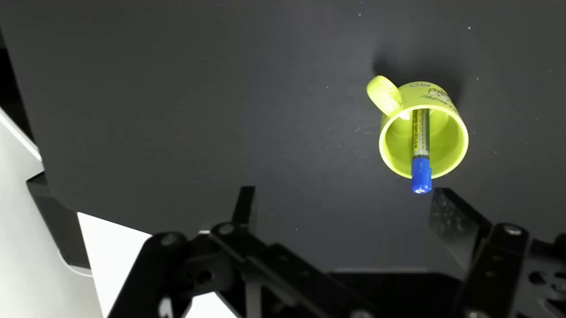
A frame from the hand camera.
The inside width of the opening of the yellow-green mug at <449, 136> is 8 cm.
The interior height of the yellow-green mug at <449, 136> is 9 cm.
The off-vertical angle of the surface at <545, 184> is 90°.
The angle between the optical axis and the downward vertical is 33°.
